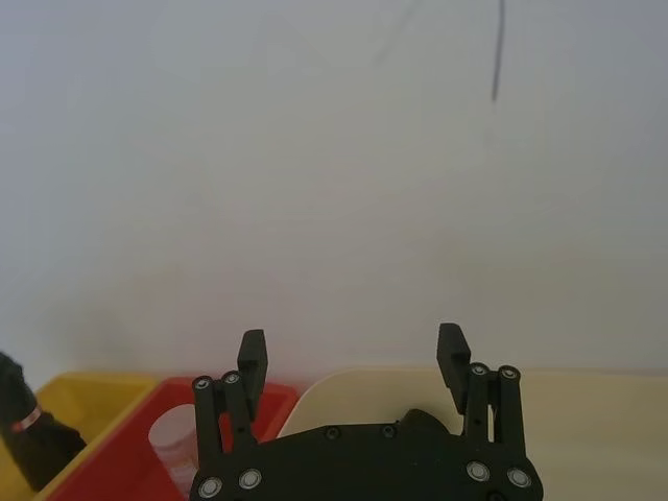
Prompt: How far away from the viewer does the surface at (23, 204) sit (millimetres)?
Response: 454 mm

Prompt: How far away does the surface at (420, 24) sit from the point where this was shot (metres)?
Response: 0.265 m

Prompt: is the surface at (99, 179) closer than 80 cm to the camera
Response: yes

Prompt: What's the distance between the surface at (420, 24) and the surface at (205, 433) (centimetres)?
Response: 26.4 cm

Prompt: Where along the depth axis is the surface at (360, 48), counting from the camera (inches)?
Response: 11.1 in

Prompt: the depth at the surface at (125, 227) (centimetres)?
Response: 42.8 cm

